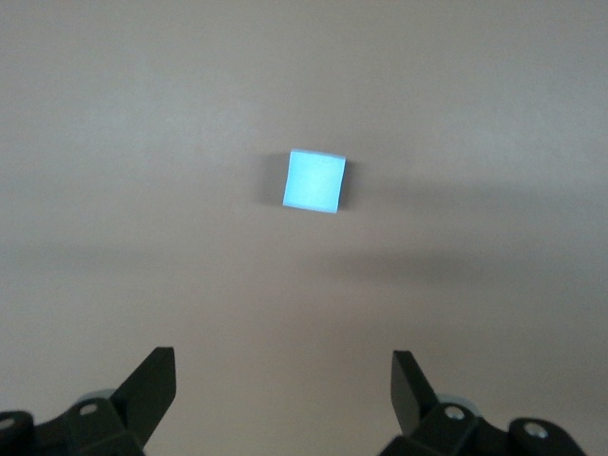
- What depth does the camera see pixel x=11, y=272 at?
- It's 19.0in away.
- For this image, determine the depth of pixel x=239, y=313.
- About 19.4in from the camera.
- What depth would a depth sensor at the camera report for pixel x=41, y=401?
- 20.3in or so.
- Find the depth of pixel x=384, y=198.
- The depth is 18.2in.
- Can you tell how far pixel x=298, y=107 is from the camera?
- I'd estimate 17.5in.
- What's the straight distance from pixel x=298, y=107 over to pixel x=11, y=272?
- About 17.1in.
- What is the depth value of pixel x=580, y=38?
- I'd say 16.8in.
